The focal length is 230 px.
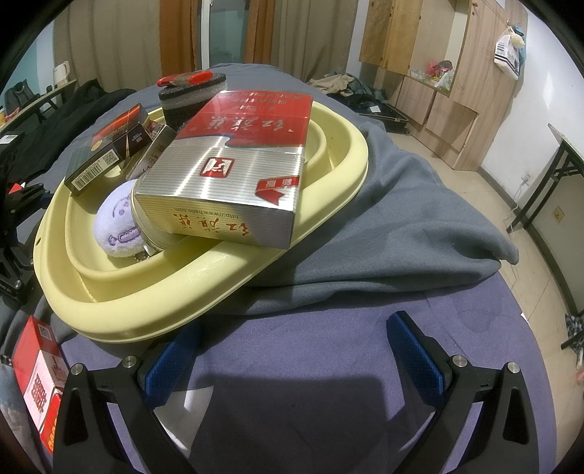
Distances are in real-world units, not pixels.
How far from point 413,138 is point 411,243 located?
188.2 centimetres

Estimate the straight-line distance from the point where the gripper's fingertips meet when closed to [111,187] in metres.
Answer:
0.188

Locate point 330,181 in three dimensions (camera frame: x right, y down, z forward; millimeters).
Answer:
(17, -31, 99)

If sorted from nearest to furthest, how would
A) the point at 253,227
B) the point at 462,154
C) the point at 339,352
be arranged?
1. the point at 253,227
2. the point at 339,352
3. the point at 462,154

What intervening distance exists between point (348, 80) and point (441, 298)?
76.26 inches

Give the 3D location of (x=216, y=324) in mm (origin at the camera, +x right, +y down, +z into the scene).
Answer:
(-40, 40, 110)

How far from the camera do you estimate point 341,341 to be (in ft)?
0.361

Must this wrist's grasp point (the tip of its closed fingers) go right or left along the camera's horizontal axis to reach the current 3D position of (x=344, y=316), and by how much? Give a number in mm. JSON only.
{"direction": "right", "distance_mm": 28}

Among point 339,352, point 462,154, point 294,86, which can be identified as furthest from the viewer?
point 462,154

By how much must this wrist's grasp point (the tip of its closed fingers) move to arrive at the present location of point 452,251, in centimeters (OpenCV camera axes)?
(11.3, -3.5, 0.3)

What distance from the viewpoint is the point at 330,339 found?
0.111 meters

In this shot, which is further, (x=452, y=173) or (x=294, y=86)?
(x=452, y=173)

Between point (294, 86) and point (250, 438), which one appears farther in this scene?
point (294, 86)

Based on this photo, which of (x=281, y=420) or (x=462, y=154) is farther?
(x=462, y=154)

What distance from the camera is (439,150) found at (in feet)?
4.283

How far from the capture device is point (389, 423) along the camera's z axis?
0.082 meters

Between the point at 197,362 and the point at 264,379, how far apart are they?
35 millimetres

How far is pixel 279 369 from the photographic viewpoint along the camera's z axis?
0.100 meters

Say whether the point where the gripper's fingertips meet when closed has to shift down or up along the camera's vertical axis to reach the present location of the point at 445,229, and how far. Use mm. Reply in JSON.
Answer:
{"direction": "up", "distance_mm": 50}

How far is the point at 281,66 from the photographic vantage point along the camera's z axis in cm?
139.0

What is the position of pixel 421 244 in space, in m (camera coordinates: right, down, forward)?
(0.083, -0.003, 0.128)

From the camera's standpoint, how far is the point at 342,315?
11.9cm

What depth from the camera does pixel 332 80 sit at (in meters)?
1.422

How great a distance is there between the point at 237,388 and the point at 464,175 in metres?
1.844

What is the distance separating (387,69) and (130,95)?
165.2cm

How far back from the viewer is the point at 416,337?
78 millimetres

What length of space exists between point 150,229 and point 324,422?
0.120 metres
